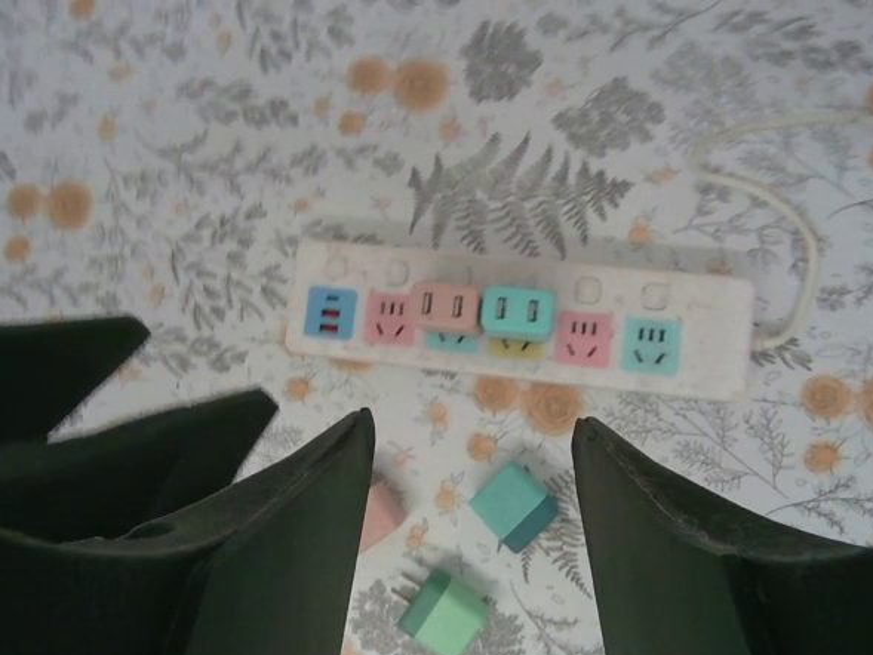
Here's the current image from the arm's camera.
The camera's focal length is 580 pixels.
If the photo is rotated 180 degrees, on which side of the socket at (697, 319) does the teal plug at (516, 308) appear, right or left? -> right
Suppose someone exchanges the positions of the green cube at (443, 614) and the socket at (697, 319); where would the green cube at (443, 614) sit relative to the socket at (697, 319) in the photo, left or right? -> right
For a loop over y counting down from height-1 in top-left-origin pixel coordinates, which is reached first, the green cube at (443, 614) or the teal cube at (515, 507)? -> the green cube
